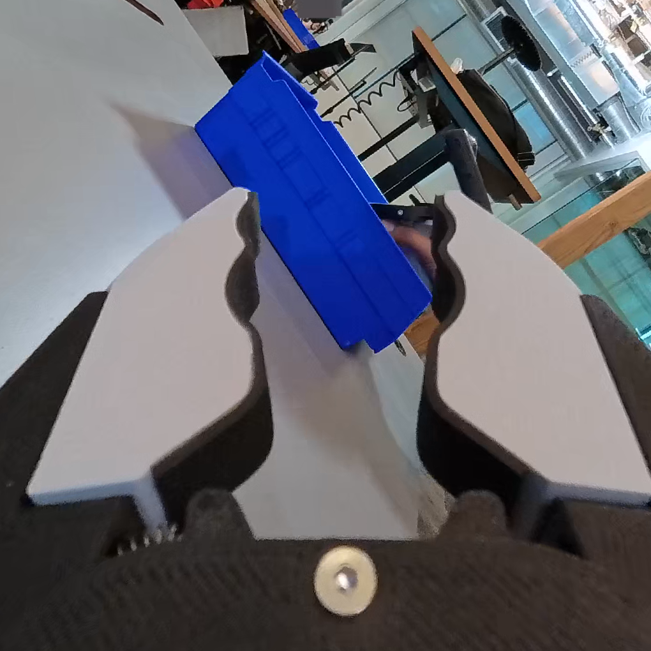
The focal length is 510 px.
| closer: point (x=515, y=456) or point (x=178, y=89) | Point (x=515, y=456). |
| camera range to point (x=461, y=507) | 0.064 m. |
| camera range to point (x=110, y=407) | 0.077 m. |
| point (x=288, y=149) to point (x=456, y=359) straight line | 0.422 m. |
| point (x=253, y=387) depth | 0.078 m. |
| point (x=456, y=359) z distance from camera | 0.080 m. |
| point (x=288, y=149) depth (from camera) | 0.461 m. |
